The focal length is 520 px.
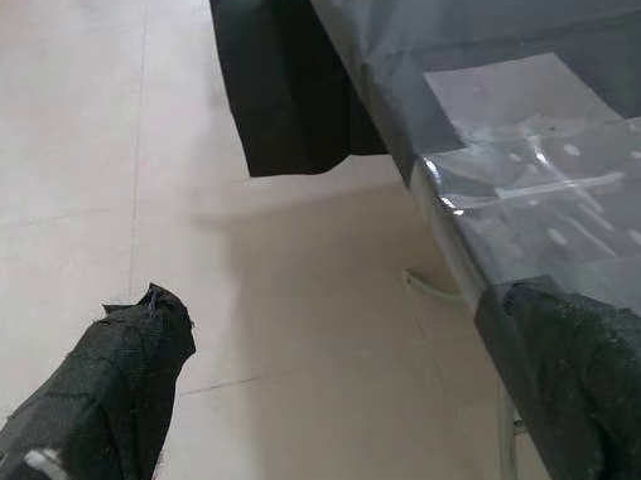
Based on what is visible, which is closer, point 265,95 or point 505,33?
point 505,33

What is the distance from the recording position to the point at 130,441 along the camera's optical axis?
7.2 centimetres

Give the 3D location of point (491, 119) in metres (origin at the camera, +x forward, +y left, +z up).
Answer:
(0.219, -0.072, 0.051)

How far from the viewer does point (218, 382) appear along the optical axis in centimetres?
92.1

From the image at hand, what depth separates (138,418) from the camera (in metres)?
0.075

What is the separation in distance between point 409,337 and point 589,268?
830 millimetres

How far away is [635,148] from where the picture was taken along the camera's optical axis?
0.655ft

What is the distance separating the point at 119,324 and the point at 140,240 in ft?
3.893

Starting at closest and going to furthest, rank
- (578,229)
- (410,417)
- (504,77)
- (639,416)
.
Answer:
(639,416), (578,229), (504,77), (410,417)

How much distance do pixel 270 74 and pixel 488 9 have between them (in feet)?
2.083

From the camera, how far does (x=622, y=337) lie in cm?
7.1

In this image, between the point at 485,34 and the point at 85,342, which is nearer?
the point at 85,342

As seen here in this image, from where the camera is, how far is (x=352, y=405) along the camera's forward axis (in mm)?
876

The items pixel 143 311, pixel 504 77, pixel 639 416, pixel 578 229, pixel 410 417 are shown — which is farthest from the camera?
pixel 410 417

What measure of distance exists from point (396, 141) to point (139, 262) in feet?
3.367

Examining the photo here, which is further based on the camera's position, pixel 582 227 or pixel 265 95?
pixel 265 95

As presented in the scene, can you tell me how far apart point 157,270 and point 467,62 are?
100.0 centimetres

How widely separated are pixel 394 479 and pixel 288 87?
66.0 cm

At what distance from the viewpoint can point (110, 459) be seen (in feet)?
0.220

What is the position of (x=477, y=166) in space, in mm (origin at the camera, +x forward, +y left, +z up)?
(202, -61, 28)

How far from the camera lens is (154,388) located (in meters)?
0.081

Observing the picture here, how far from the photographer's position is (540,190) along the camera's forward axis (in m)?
0.190

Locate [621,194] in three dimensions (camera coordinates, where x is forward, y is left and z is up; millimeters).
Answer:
(186, -108, 16)
